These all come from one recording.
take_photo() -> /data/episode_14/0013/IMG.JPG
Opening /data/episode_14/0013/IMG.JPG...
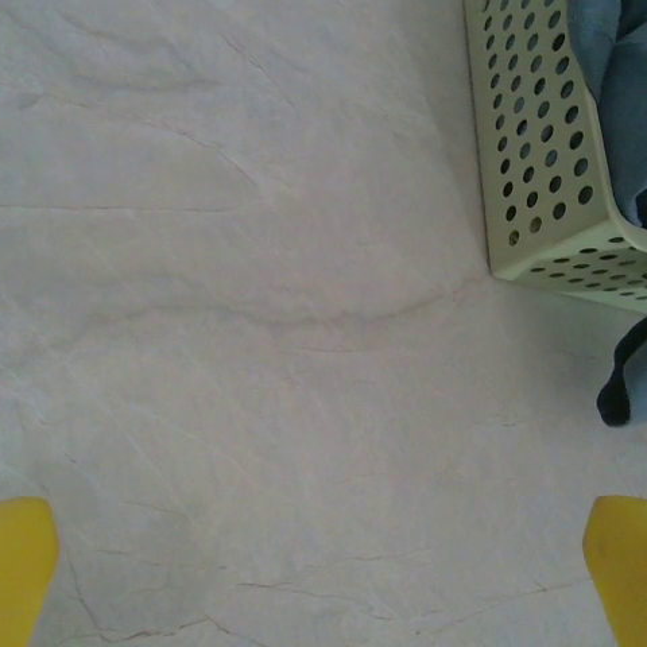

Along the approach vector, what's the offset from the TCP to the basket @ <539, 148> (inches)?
about 8.4 inches

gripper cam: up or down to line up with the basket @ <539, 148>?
up

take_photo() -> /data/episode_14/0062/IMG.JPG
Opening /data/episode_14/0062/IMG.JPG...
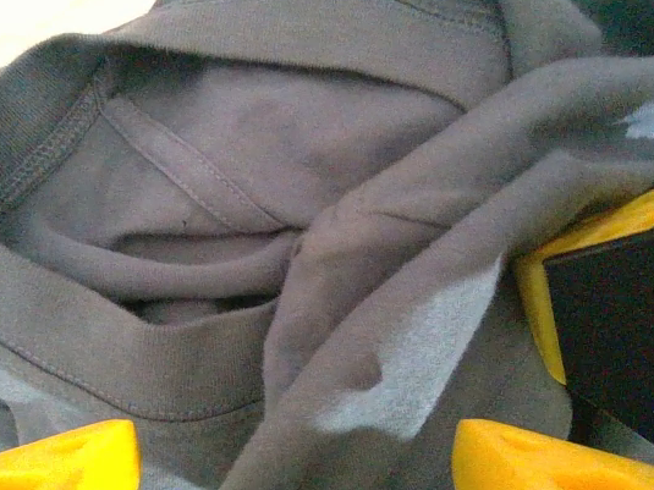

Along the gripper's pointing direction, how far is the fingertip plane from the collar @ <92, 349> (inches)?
about 1.0 inches

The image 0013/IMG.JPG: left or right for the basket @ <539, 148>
right

